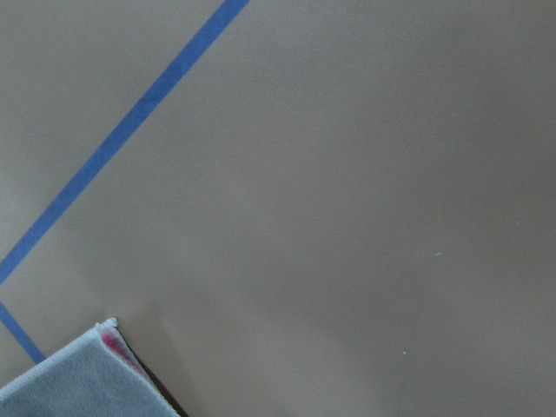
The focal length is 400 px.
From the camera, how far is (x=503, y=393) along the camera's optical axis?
206mm

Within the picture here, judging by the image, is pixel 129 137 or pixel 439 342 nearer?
pixel 439 342

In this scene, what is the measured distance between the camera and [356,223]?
0.690 feet

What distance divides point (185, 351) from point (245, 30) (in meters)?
0.188

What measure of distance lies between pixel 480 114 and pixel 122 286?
8.71 inches

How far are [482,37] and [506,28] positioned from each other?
0.011 m

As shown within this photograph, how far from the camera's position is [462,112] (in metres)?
0.191

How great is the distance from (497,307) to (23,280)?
286 mm

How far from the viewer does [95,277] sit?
0.825 ft

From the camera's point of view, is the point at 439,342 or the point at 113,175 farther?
the point at 113,175

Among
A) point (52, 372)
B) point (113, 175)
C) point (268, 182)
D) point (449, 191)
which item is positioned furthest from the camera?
point (52, 372)

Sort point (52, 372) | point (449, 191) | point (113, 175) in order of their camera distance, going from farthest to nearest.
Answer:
point (52, 372) > point (113, 175) > point (449, 191)

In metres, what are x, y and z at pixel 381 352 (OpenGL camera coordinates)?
(0.056, -0.079, -0.217)

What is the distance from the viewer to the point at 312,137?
20.9 cm

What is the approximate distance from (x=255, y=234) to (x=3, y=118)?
17.7 cm

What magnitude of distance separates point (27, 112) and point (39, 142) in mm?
20

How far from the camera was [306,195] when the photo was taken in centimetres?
21.4

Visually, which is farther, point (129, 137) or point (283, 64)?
point (129, 137)

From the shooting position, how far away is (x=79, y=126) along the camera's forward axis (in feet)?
0.784

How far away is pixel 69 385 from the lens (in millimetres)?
261

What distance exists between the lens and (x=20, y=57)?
0.242m

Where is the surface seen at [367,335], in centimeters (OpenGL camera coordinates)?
(4.8, -7.0, -21.8)

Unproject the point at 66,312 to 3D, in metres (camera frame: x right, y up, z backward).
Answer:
(-0.138, -0.069, -0.260)
